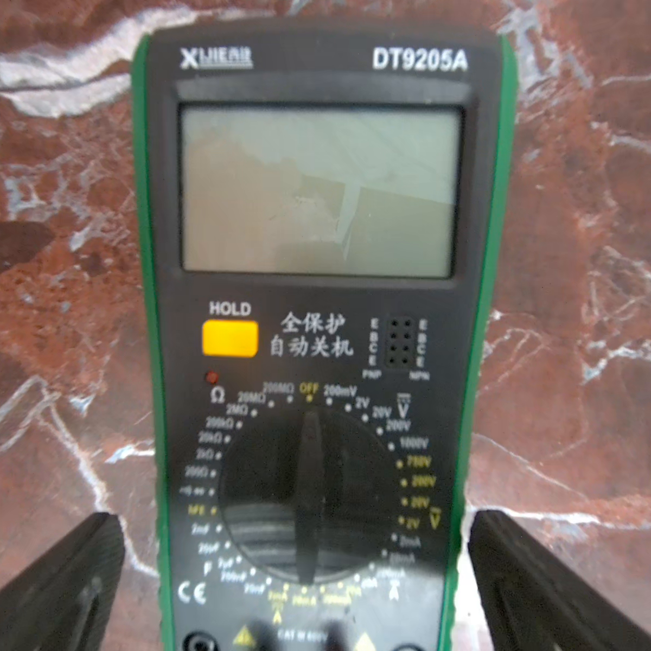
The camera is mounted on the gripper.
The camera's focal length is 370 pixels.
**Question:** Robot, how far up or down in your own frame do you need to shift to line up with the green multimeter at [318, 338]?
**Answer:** Up by 1.9 in

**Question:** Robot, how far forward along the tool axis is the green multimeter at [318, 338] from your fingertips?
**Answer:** About 0.5 in

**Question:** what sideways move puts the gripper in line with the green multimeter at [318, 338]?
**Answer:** Right by 0.2 in

